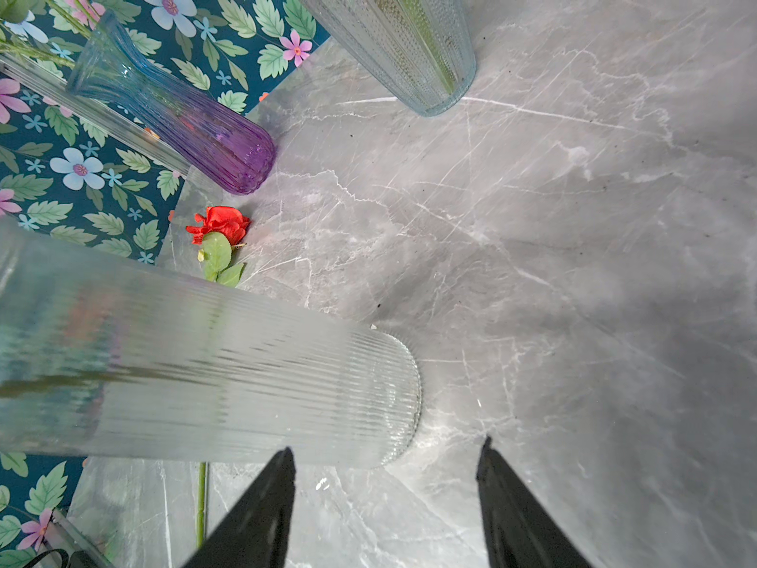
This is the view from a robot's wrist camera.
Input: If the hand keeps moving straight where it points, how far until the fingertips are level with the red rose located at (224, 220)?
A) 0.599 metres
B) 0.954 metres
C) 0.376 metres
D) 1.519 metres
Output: C
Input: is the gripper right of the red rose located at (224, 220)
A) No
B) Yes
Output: B
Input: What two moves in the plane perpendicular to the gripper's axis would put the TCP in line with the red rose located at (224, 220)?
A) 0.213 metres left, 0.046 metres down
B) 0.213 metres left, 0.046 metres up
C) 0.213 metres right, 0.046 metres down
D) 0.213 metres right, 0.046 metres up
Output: A
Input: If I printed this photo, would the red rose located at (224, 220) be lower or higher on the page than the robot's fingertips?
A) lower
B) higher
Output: B
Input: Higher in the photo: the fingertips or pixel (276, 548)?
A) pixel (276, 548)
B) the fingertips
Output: B
